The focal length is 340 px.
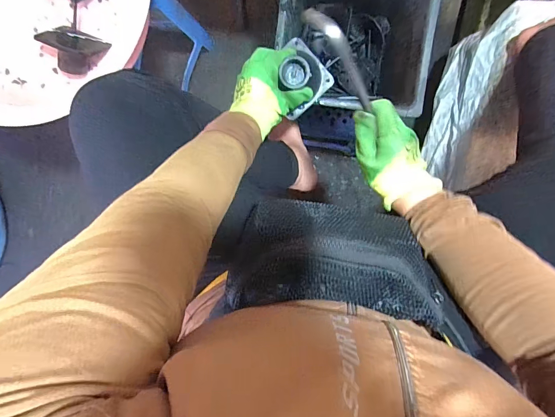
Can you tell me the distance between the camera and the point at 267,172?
63.0 cm

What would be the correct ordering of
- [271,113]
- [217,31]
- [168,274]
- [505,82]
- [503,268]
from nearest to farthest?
1. [168,274]
2. [503,268]
3. [271,113]
4. [505,82]
5. [217,31]

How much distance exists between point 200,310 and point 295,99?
325 mm

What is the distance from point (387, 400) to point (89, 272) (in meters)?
0.17

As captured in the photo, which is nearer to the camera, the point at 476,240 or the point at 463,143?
the point at 476,240

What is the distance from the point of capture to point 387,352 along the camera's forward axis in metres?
0.18

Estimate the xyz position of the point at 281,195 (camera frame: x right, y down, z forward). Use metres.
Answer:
(0.008, -0.025, 0.642)

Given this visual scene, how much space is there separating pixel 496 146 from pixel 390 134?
446mm

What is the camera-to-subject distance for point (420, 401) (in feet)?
0.54

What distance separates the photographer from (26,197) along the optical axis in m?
1.07

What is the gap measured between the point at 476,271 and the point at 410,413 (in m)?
0.21

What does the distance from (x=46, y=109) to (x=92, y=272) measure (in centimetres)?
53.5

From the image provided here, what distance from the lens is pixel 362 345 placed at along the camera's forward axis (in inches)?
7.28

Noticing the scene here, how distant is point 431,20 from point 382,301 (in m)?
0.45

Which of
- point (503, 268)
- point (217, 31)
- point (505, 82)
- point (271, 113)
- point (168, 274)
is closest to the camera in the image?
point (168, 274)

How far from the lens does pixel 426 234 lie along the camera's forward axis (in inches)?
13.94

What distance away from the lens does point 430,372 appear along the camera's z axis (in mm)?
182

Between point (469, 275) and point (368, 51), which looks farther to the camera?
point (368, 51)

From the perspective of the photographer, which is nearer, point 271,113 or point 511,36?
point 271,113

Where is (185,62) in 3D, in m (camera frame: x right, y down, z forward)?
(-0.251, -0.398, 0.923)

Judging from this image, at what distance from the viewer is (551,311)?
0.924 feet

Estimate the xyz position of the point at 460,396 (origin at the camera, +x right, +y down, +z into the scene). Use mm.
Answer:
(94, 96, 173)

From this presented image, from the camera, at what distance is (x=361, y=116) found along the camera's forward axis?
1.220 ft
